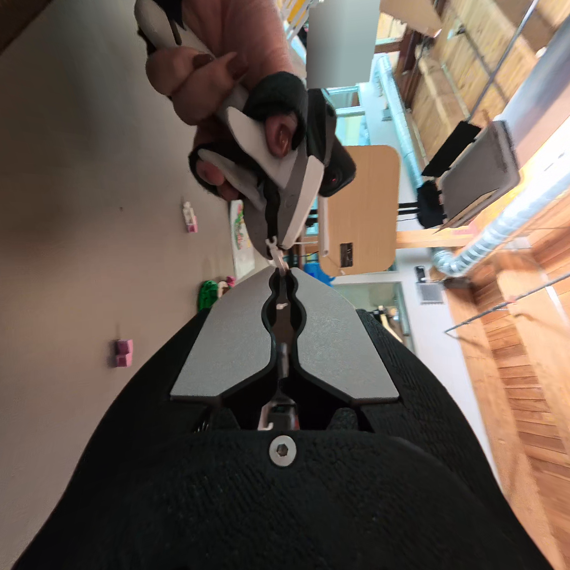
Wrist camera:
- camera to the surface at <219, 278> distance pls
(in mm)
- about 323 mm
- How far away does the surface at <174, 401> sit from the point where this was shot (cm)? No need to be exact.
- about 6 cm
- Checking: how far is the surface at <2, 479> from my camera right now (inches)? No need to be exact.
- about 4 in
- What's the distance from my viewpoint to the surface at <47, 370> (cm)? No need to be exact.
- about 11 cm
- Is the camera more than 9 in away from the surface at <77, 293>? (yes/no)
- no
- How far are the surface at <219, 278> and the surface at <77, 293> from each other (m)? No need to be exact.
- about 0.20 m
